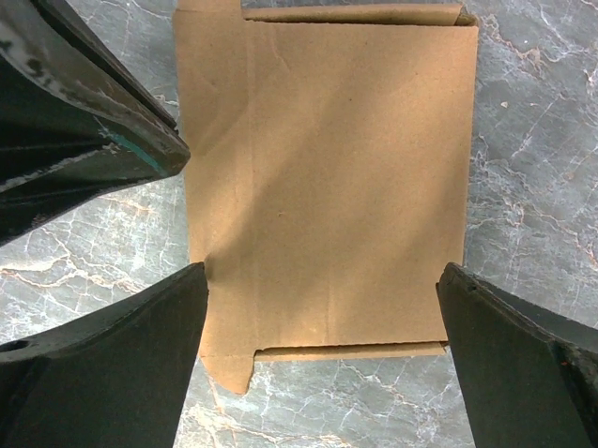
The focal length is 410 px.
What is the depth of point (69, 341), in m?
0.077
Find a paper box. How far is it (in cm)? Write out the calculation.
Position in the image: (334, 169)
Opposite edges: (186, 196), (467, 196)
Size in pixels = 467 − 186 = 281 px
Real size ≈ 10.2 cm
Depth = focal length × real size ÷ size in pixels = 410 × 10.2 ÷ 281 = 14.9 cm
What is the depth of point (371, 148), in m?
0.143
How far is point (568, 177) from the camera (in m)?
0.181
